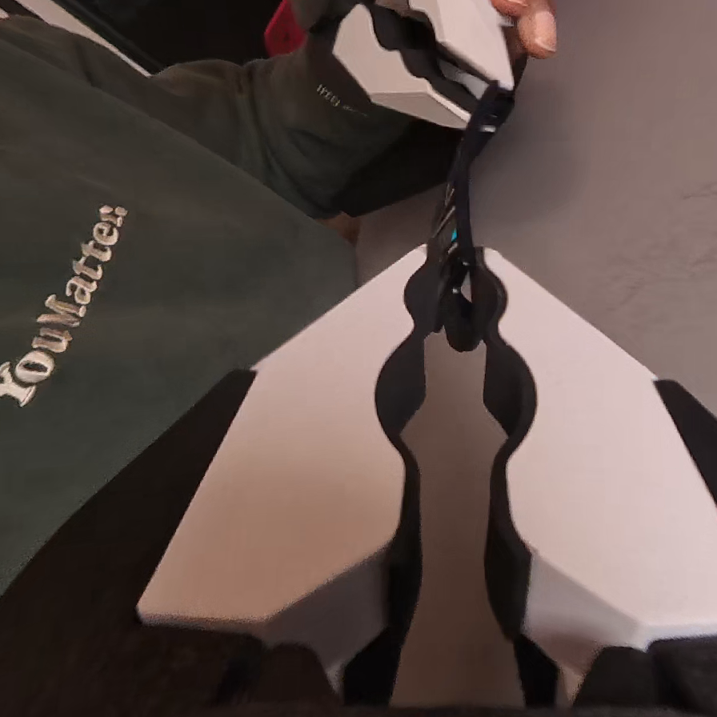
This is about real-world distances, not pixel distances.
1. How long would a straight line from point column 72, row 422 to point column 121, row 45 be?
66.3 centimeters
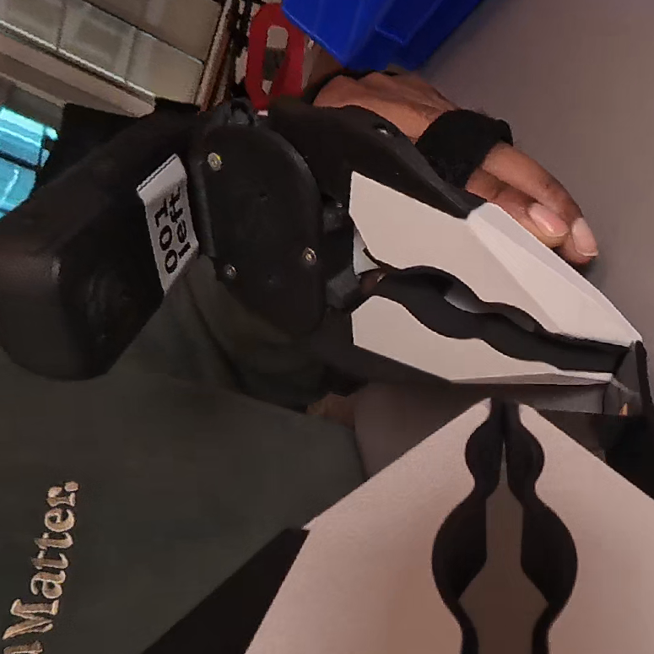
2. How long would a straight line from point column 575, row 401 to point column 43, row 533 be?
23.7 centimeters
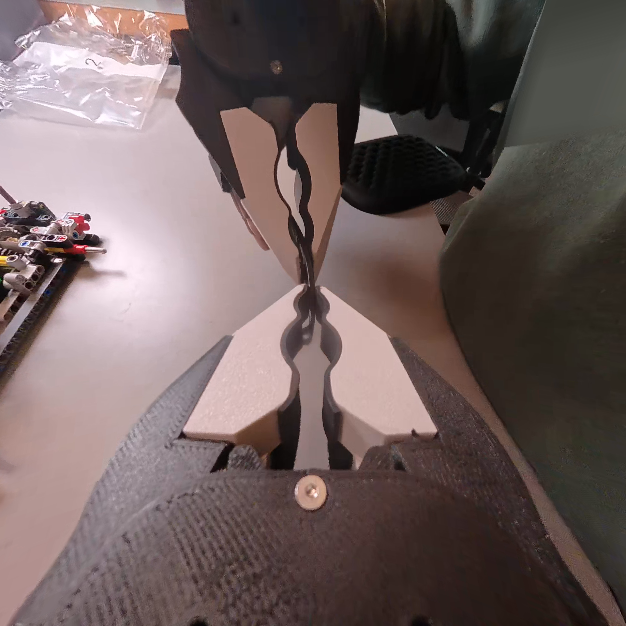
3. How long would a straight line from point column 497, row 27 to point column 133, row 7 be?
57.4 centimeters
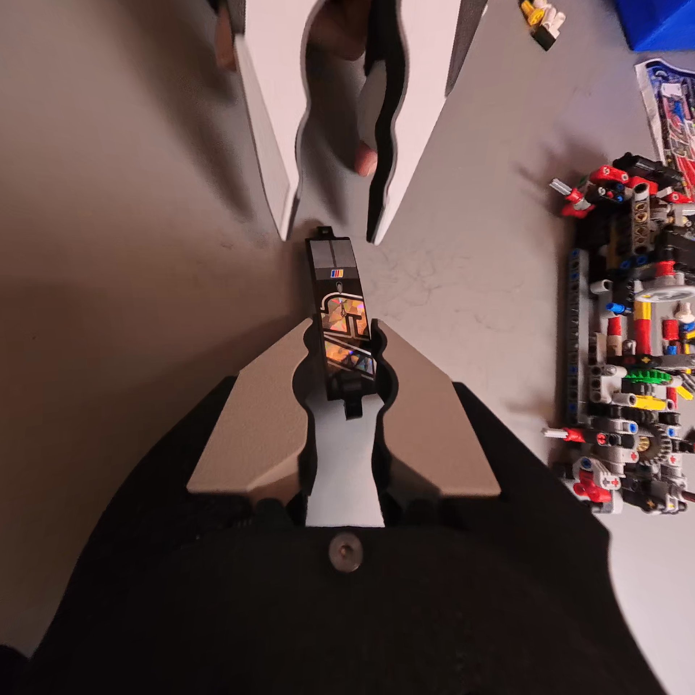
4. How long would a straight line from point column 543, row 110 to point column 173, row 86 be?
24.7 centimeters
